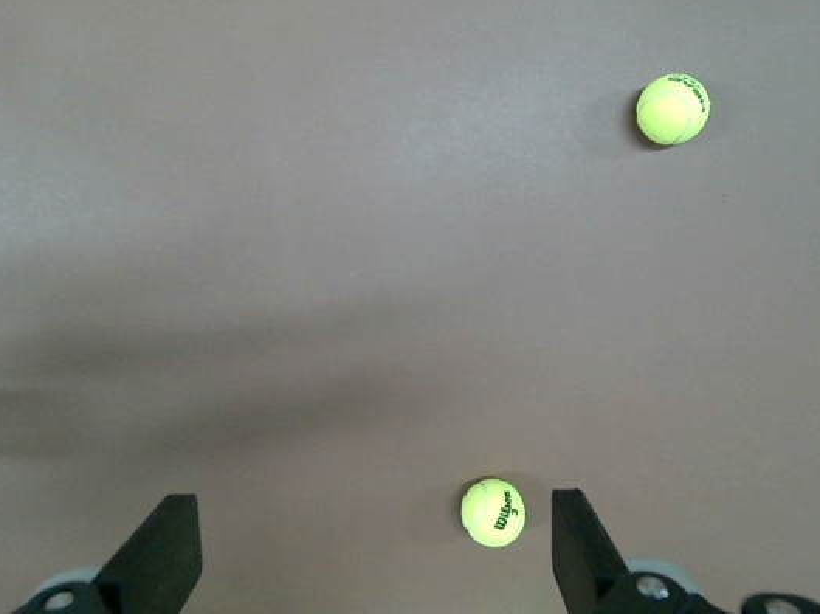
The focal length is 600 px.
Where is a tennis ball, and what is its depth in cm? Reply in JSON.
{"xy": [671, 104], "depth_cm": 56.9}
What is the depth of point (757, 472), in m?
0.67
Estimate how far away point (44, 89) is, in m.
0.61
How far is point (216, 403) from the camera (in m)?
0.66
